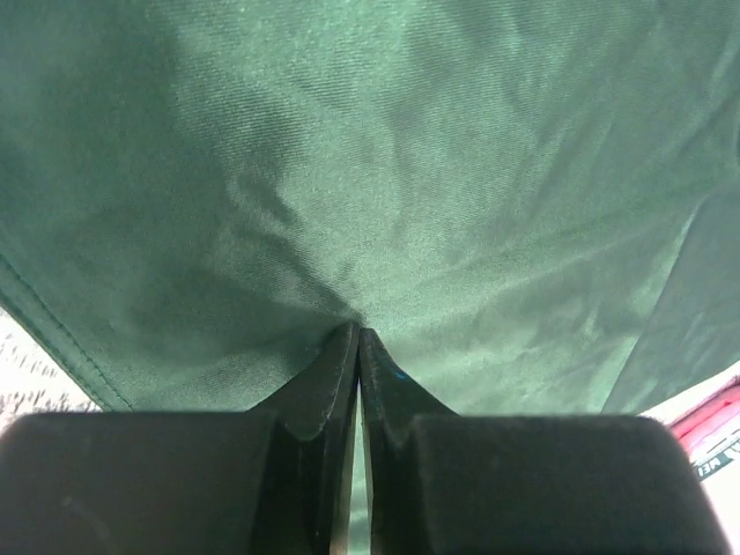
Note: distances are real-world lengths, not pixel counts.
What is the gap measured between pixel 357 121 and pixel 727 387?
502 millimetres

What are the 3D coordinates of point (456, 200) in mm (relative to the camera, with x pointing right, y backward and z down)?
(28, -132, -24)

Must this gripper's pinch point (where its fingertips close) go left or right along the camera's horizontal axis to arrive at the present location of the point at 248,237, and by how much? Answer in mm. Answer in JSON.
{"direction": "left", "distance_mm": 27}

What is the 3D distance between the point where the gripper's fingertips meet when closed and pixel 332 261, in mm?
33

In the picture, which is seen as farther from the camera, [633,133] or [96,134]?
[633,133]

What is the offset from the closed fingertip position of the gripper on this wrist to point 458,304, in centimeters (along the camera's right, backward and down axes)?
(3.6, -1.0, -1.0)

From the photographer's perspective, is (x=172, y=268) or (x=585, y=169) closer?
(x=172, y=268)

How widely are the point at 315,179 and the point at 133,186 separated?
0.04 m

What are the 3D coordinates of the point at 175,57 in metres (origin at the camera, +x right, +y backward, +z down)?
(-0.035, -0.084, -0.042)

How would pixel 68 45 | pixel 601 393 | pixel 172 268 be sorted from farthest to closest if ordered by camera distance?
pixel 601 393, pixel 172 268, pixel 68 45

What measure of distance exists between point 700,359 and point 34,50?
376 mm

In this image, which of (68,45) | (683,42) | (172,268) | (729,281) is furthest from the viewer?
(729,281)

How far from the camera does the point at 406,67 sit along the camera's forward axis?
0.10 metres

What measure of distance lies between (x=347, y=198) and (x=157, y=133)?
4.7 centimetres

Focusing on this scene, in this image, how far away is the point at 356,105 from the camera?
4.10 inches

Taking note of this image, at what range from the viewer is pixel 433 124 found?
115 millimetres

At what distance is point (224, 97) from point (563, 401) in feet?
0.81

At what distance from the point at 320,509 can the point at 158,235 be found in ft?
0.24

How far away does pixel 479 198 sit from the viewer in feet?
0.44

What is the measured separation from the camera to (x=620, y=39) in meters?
0.12

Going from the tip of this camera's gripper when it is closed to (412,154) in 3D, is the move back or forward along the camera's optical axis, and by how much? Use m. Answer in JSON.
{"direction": "back", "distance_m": 0.031}

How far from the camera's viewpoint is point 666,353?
0.28 m

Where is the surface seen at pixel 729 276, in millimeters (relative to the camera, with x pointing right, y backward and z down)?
(196, -238, -3)

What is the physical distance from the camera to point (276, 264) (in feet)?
0.39

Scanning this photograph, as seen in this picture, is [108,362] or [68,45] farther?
[108,362]

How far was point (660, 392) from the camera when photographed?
316 mm

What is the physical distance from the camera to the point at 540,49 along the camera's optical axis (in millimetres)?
114
